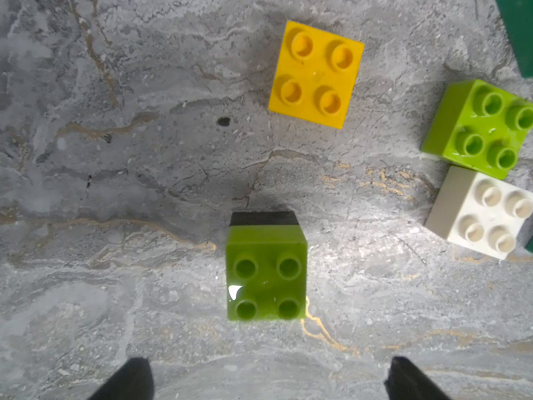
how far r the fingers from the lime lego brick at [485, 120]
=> Roughly 12.9 centimeters.
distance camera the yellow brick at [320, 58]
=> I'd estimate 11.8 centimeters.
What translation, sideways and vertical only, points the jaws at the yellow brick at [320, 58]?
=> Adjust 1.9 centimeters to the right and 8.3 centimeters up.
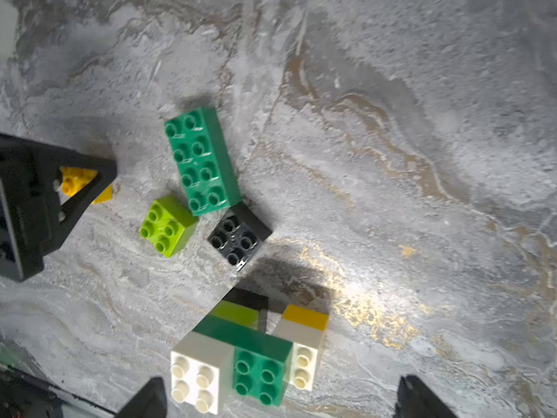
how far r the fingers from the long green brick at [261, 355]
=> Roughly 9.1 centimeters.
